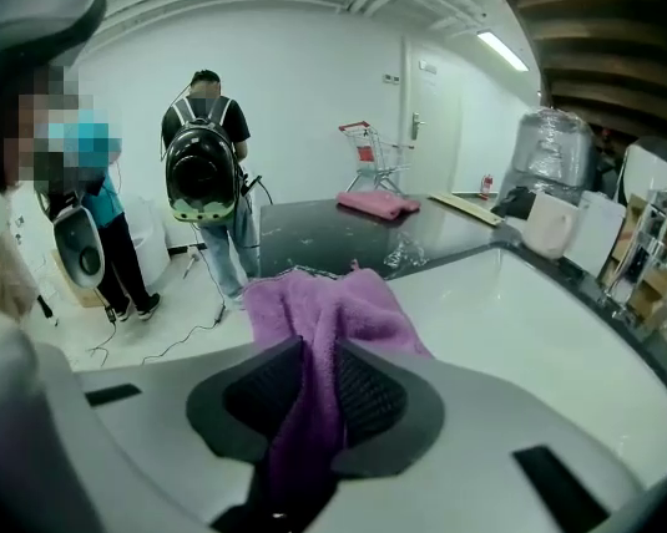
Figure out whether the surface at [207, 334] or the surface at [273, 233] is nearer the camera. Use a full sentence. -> Of the two, the surface at [273, 233] and the surface at [207, 334], the one nearest the camera is the surface at [273, 233].
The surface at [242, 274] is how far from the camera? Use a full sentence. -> The depth of the surface at [242, 274] is 1.37 metres.
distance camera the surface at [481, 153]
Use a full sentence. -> The photo places the surface at [481, 153] at a depth of 2.35 metres.
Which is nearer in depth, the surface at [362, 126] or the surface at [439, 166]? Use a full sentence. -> From the camera's viewpoint, the closer of the surface at [362, 126] and the surface at [439, 166] is the surface at [362, 126].
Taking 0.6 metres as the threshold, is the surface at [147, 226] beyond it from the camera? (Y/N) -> Y
